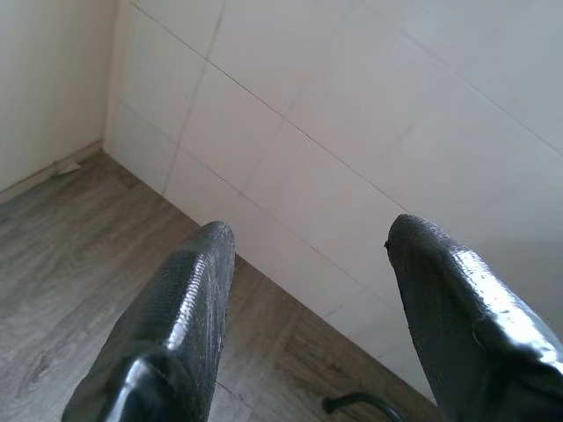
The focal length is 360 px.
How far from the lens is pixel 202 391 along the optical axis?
0.067 metres

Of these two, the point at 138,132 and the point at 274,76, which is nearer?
the point at 274,76

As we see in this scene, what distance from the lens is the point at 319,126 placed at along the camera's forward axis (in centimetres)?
72.2

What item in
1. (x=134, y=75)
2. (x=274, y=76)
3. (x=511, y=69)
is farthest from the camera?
(x=134, y=75)

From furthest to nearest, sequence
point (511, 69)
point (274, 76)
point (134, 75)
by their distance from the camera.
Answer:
point (134, 75)
point (274, 76)
point (511, 69)

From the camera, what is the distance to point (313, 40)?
2.065 feet

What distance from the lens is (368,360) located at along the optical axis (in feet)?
3.400

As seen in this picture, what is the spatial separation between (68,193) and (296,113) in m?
0.644

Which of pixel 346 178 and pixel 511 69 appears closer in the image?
pixel 511 69

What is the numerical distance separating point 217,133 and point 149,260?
36.9cm

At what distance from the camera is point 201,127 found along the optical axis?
0.858 metres

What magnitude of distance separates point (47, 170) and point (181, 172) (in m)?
0.328

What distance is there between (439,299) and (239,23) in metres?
0.714

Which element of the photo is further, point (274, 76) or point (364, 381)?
point (364, 381)

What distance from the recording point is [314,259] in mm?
940

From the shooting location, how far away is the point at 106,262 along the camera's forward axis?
2.865ft

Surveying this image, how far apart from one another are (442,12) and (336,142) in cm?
28.4

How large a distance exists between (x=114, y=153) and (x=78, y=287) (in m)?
0.421

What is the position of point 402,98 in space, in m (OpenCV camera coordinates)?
(0.209, -0.189, 0.618)

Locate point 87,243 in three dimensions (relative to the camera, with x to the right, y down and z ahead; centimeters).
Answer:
(-48.1, 9.0, 88.3)

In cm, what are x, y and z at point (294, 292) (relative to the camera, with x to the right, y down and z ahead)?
(3.7, 25.3, 105.9)

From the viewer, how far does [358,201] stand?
0.781 metres

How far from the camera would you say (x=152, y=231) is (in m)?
0.959
